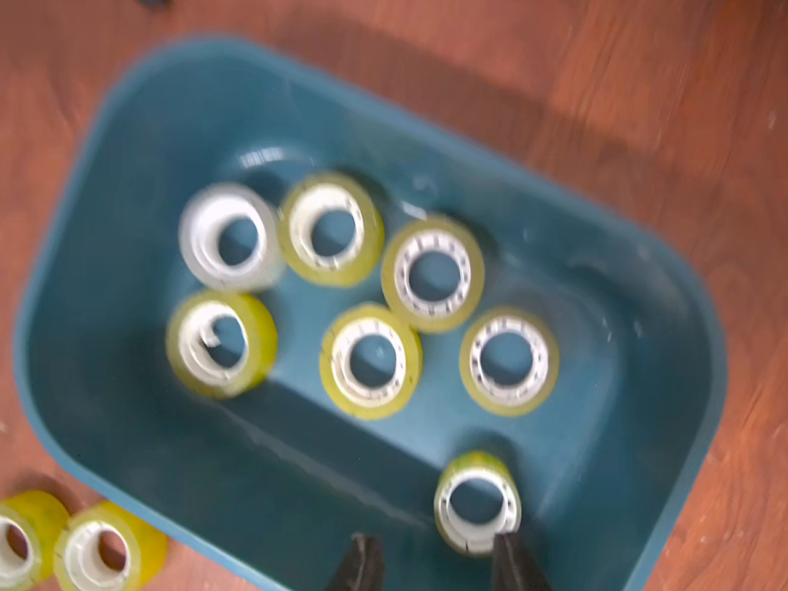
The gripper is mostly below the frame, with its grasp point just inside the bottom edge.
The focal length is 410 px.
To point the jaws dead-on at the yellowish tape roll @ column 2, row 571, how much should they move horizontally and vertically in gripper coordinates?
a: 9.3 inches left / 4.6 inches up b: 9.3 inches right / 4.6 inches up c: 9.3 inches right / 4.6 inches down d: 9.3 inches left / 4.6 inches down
d
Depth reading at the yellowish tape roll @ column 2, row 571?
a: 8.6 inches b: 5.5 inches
a
